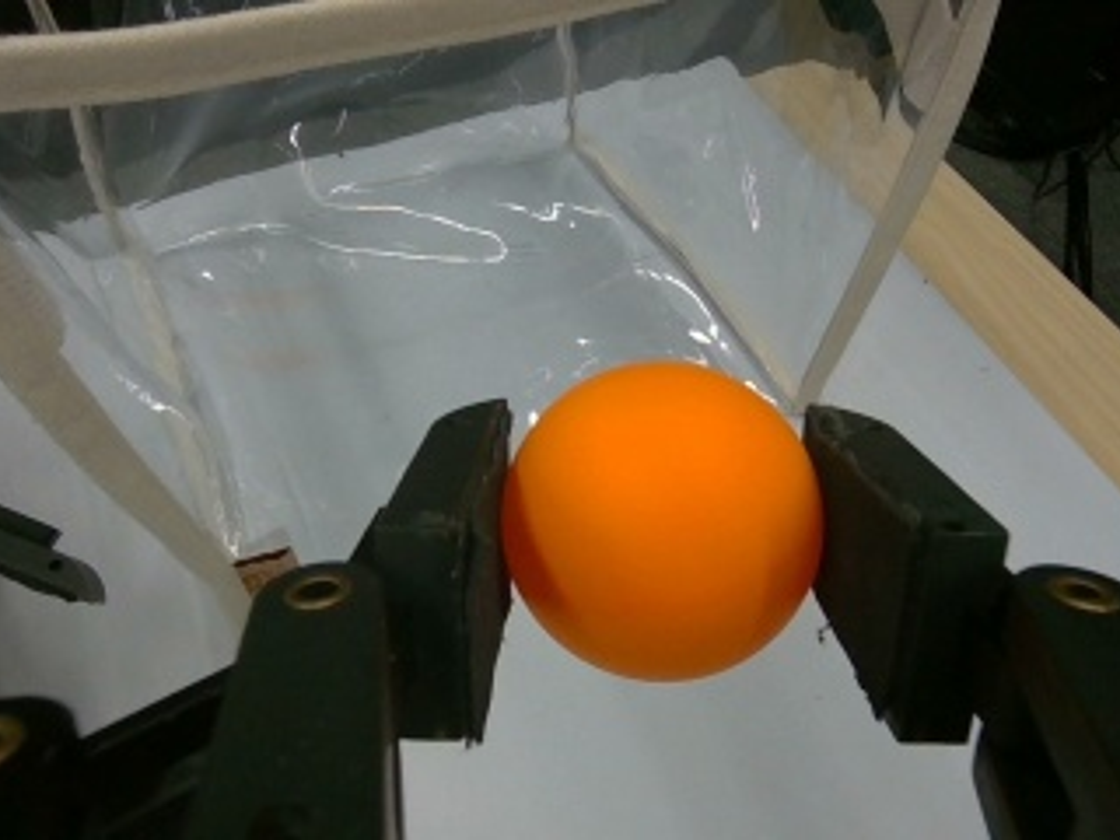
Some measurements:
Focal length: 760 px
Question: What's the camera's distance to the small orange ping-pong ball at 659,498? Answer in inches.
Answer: 3.2 inches.

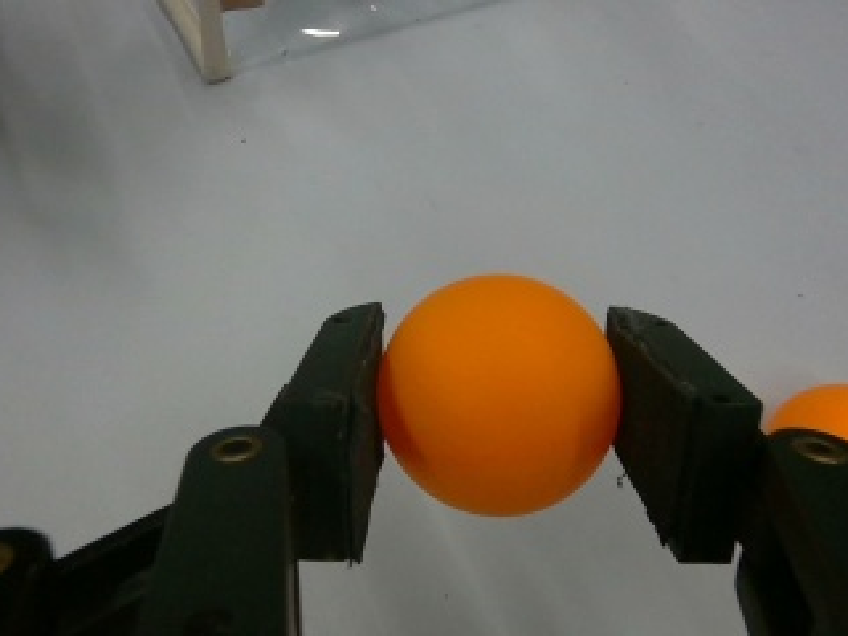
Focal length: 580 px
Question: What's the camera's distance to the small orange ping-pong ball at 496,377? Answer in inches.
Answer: 3.1 inches.

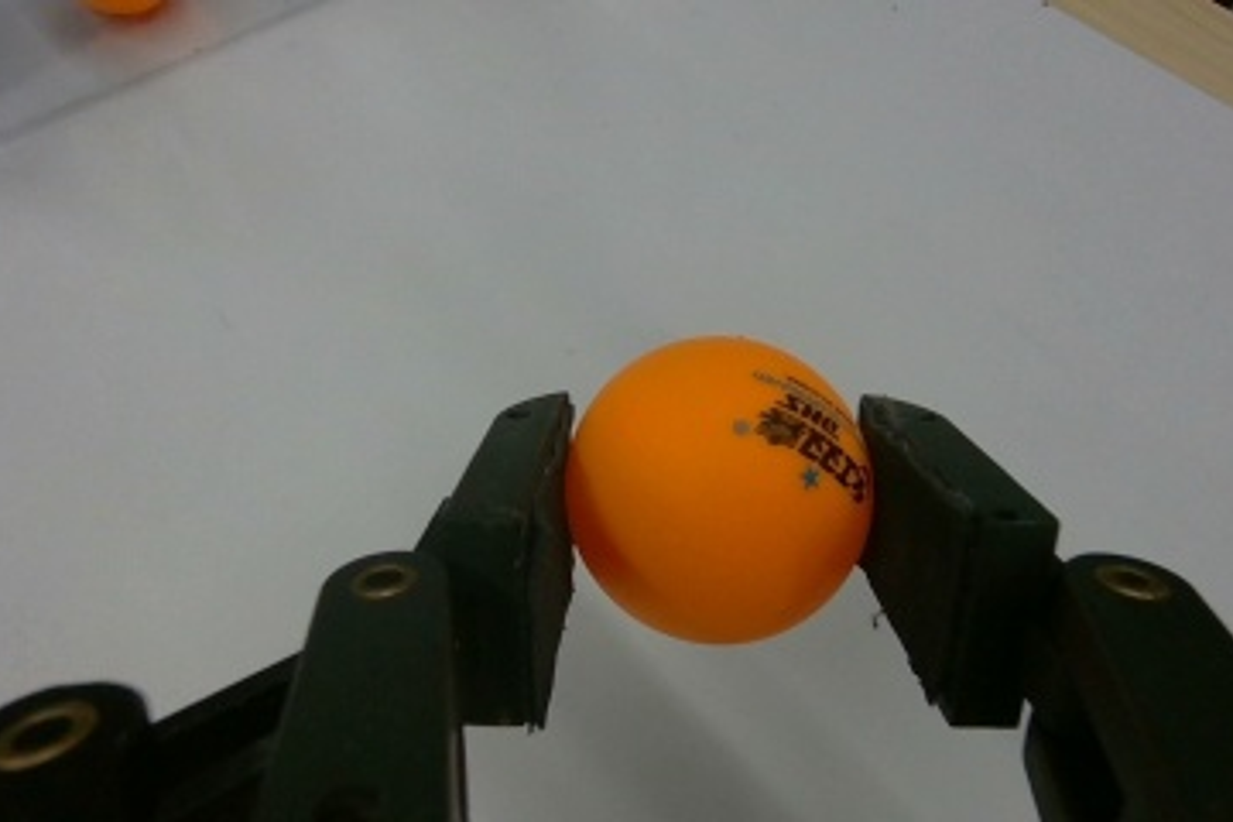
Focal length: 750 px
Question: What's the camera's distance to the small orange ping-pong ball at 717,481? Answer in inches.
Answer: 2.8 inches.

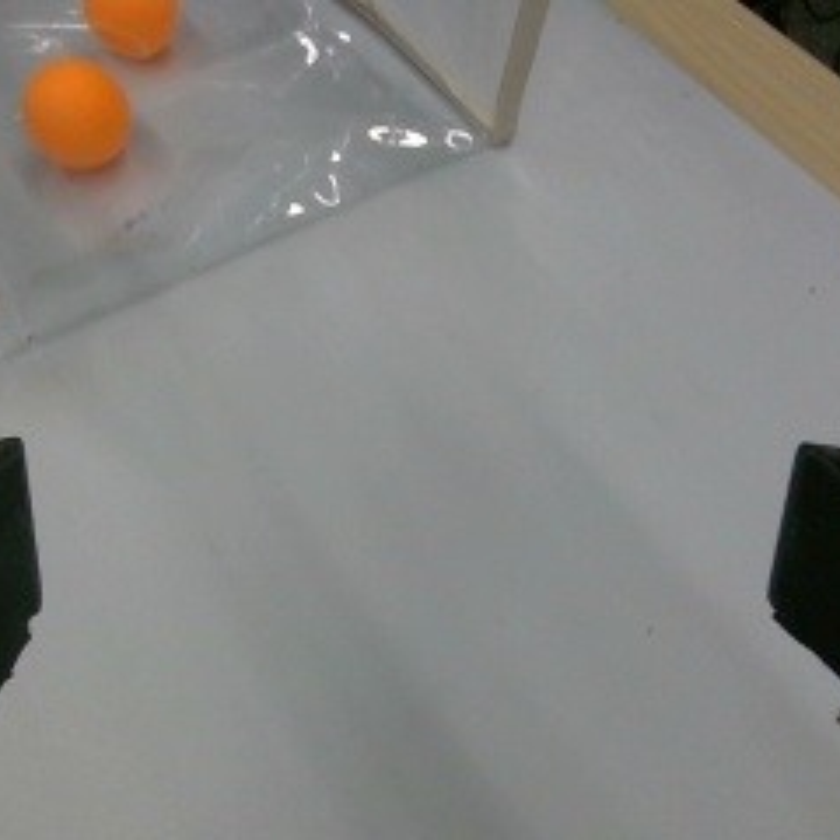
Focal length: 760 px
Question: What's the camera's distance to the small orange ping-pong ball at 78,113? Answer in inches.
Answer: 11.3 inches.

